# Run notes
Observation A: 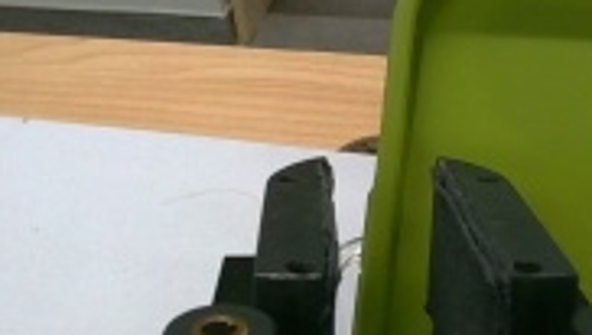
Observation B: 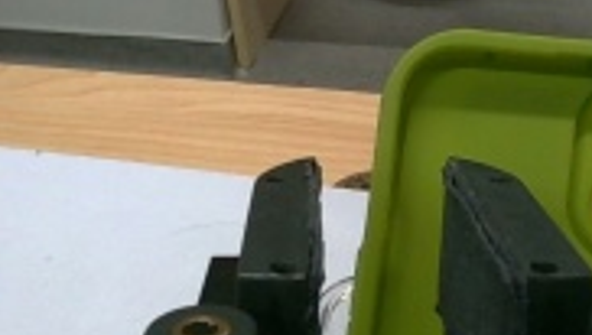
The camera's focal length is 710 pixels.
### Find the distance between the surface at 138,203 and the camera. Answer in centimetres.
28.2 centimeters

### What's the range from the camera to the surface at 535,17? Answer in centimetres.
162.6 centimeters

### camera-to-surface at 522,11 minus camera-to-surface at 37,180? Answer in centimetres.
135.0 centimeters

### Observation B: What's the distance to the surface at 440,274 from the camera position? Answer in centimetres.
10.9 centimeters

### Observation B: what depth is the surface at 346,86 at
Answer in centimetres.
146.6 centimeters

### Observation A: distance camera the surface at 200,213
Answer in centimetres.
24.6 centimeters

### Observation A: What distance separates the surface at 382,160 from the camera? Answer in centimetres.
10.2 centimeters

